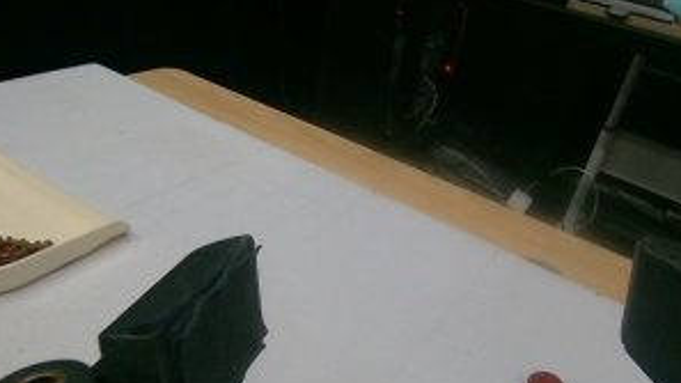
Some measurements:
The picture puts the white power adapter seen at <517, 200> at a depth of 176 centimetres.
